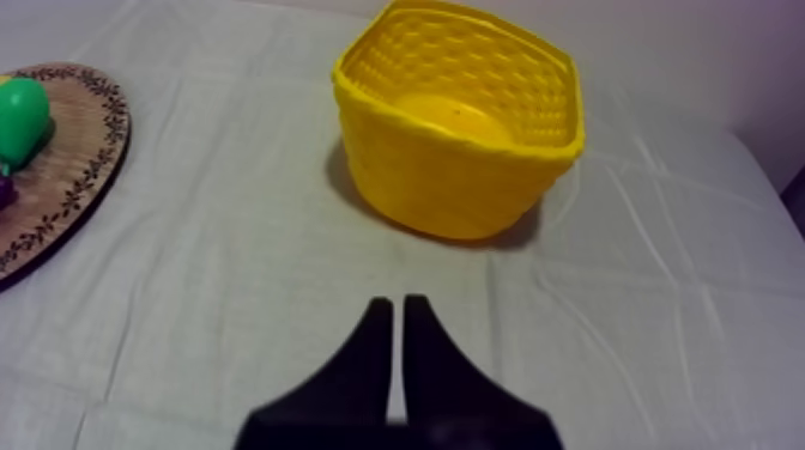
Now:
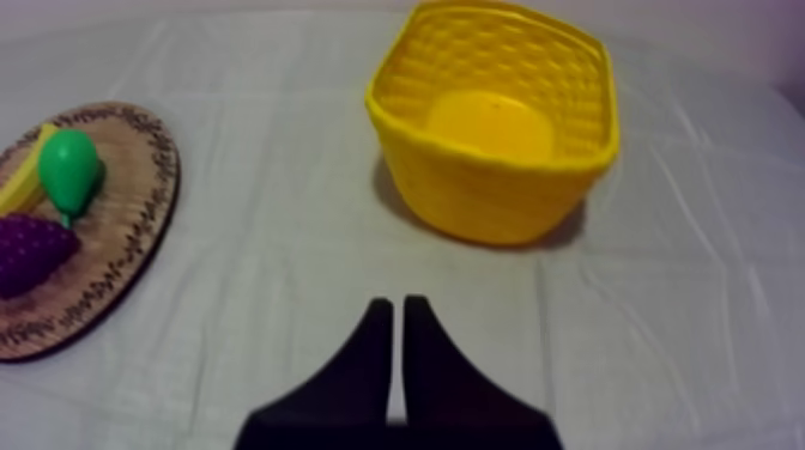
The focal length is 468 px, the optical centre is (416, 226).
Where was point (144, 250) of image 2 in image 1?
[81, 207]
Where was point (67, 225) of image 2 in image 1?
[7, 174]
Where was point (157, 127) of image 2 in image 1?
[114, 91]
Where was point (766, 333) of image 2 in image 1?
[721, 353]
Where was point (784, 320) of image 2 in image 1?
[738, 342]
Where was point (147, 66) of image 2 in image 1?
[113, 37]
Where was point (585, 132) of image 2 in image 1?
[546, 139]
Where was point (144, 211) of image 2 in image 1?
[88, 169]
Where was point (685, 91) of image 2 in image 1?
[644, 123]
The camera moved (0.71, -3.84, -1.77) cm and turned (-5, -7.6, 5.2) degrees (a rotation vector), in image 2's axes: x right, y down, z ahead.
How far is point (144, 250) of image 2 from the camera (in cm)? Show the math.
Same point in image 1: (81, 207)
Lens distortion: too large to triangulate
Estimated depth ≈ 32.6 cm
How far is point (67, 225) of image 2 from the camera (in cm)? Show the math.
Same point in image 1: (7, 174)
Lens distortion: too large to triangulate
Estimated depth ≈ 33.8 cm
